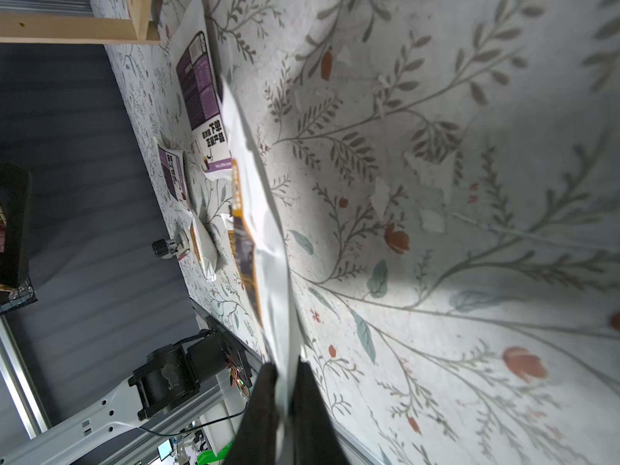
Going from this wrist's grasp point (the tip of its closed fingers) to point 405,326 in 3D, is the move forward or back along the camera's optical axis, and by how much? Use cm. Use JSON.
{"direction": "forward", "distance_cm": 3.8}

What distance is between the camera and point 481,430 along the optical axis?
0.392ft

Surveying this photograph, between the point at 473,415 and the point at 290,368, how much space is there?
9.4 centimetres

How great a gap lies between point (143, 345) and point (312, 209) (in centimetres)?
72.5

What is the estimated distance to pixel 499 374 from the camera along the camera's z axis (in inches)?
4.18

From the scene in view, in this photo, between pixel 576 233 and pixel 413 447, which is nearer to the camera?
pixel 576 233

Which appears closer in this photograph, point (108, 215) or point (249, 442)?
point (249, 442)

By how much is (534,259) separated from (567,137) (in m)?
0.03

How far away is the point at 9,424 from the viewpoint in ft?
1.65

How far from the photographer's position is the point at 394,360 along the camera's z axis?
0.15 metres

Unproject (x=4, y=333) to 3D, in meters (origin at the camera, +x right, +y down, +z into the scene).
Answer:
(-0.632, 0.194, 0.491)

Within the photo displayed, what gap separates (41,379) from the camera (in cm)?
53.8

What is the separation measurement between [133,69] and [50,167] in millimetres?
336

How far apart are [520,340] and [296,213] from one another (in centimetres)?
12.5

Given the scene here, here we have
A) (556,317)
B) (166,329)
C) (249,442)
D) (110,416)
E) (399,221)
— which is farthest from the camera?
(166,329)

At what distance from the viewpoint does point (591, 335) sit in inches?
3.25

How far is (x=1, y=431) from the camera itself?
0.50 metres

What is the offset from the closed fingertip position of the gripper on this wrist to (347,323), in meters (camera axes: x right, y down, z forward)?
(0.030, 0.005, 0.075)

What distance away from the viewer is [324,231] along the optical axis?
160 millimetres

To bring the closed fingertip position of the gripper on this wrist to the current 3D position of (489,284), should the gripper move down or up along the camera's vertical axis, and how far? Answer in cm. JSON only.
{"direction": "up", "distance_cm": 3.2}

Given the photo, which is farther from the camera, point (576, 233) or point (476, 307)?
point (476, 307)

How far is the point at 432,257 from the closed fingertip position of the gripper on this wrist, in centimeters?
7.2

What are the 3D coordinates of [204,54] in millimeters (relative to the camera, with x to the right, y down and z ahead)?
(-82, -128, 192)

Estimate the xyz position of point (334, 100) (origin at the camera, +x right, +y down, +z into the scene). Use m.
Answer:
(0.011, -0.060, 0.126)

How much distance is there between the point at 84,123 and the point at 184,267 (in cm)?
40.9

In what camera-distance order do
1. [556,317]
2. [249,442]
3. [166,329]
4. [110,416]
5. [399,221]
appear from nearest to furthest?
1. [249,442]
2. [556,317]
3. [399,221]
4. [110,416]
5. [166,329]

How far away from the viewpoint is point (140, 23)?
9.99 inches
